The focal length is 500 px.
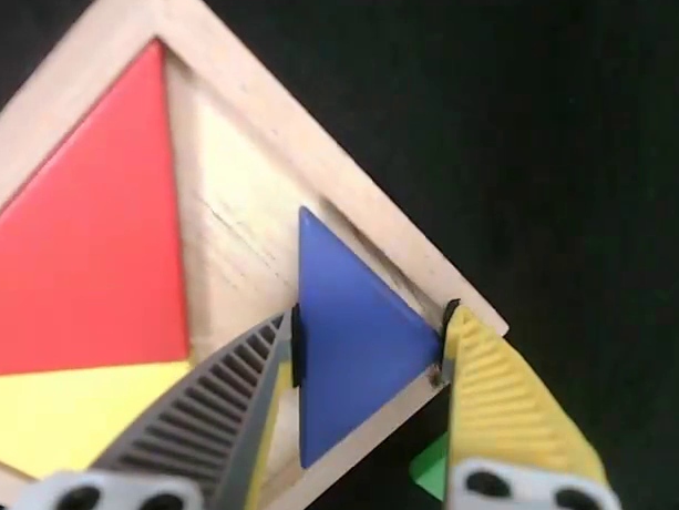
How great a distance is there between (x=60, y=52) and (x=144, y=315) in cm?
5.6

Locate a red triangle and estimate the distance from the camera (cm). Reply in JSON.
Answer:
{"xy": [83, 243], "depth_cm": 10.4}

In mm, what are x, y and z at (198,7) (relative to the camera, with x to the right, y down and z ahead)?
(-27, -47, 95)

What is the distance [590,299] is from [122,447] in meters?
0.134

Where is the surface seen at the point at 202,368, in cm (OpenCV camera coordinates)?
(-2.7, 2.2, 9.9)

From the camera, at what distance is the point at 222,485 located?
2.98 inches

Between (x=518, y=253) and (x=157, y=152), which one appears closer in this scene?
(x=157, y=152)

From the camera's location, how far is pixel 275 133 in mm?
107

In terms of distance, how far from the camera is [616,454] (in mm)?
185

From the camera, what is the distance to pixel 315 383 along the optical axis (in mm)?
124

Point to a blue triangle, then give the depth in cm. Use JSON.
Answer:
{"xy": [353, 343], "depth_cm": 12.1}

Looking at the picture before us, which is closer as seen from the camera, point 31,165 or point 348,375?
point 31,165

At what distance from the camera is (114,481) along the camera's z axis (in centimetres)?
7.1

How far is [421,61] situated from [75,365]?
10.5cm

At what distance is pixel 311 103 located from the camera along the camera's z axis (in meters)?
0.113

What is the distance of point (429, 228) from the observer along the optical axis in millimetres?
132

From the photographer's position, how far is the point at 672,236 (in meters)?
0.154

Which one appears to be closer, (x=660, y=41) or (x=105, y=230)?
(x=105, y=230)

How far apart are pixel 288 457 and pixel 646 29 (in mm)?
148
